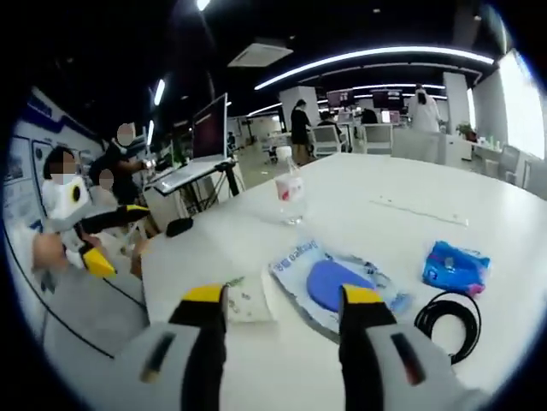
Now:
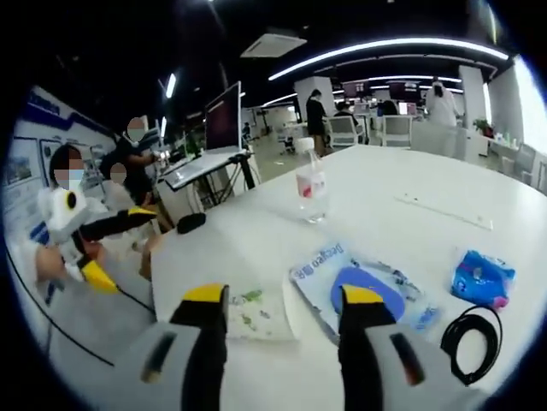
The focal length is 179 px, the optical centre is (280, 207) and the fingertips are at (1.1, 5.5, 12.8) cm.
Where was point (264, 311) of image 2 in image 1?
[245, 293]
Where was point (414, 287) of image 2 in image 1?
[385, 276]
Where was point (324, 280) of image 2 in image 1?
[300, 272]
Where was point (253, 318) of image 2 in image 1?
[236, 301]
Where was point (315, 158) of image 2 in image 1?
[293, 164]
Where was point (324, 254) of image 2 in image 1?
[300, 249]
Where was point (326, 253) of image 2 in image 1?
[302, 248]
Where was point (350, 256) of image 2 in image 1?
[324, 250]
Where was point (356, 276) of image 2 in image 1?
[330, 269]
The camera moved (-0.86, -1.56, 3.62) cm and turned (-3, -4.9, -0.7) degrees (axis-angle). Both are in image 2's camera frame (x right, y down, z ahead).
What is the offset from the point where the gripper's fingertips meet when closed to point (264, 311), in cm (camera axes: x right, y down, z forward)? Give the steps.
Same point in image 1: (245, 293)
Lens distortion: too large to triangulate
Estimated depth ≈ 16.0 cm
Right of the camera ≈ -1.7 cm
Down from the camera ≈ 10.5 cm
Offset = (right, down, depth) - fingertips = (-1.7, 10.5, 16.0) - (1.1, 5.5, 12.8) = (-2.8, 5.0, 3.2) cm
Would closing now pinch that exact spot? no
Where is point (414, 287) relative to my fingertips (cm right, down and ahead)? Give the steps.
Same point in image 1: (385, 276)
Lens distortion: too large to triangulate
Estimated depth ≈ 17.3 cm
Right of the camera ≈ 18.0 cm
Down from the camera ≈ 10.7 cm
Offset = (right, down, depth) - fingertips = (18.0, 10.7, 17.3) - (1.1, 5.5, 12.8) = (16.9, 5.2, 4.5) cm
Would closing now pinch that exact spot? no
